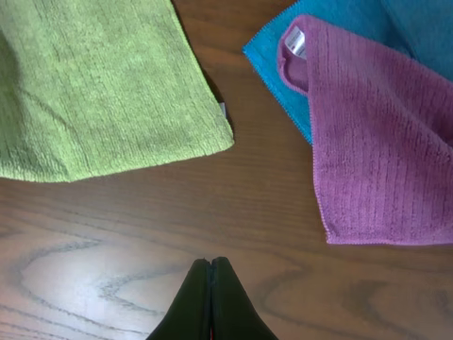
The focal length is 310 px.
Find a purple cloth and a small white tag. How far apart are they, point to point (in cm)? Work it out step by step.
Purple cloth: pixel (411, 147), depth ≈ 25.1 cm
Small white tag: pixel (296, 38), depth ≈ 27.9 cm
Offset in the image plane ≈ 13.4 cm
Depth offset = 27.9 - 25.1 = 2.8 cm
Distance = √(offset in the image plane² + depth offset²) = √(13.4² + 2.8²) = 13.7 cm
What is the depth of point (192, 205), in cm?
29.3
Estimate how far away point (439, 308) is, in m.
0.282
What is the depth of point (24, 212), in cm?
29.6
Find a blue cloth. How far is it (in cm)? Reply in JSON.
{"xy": [451, 33], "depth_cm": 26.0}
